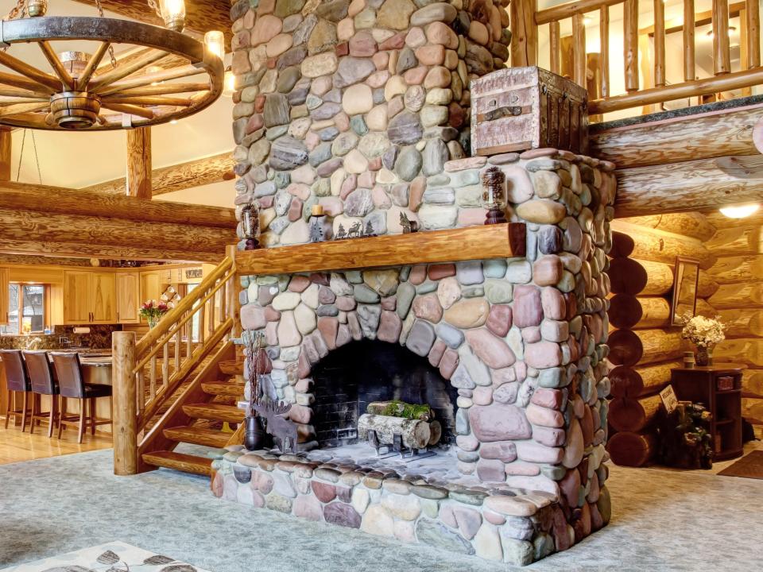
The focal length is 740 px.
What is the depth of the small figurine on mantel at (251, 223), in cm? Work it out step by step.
Edges: (248, 202), (251, 249)
Real span ≈ 35.3 cm
Span in the image = √((251 − 248)² + (249 − 202)²) = 47 px
Depth = focal length × real span / span in the image = 740 × 35.3 / 47 = 555.8 cm
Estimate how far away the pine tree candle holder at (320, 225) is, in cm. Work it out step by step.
Edges: (319, 204), (320, 241)
Real span ≈ 26.3 cm
Span in the image = √((320 − 319)² + (241 − 204)²) = 37 px
Depth = focal length × real span / span in the image = 740 × 26.3 / 37 = 526.0 cm
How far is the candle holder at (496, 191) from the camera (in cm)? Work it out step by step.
Edges: (493, 166), (495, 224)
Real span ≈ 33.3 cm
Span in the image = √((495 − 493)² + (224 − 166)²) = 58 px
Depth = focal length × real span / span in the image = 740 × 33.3 / 58 = 424.9 cm
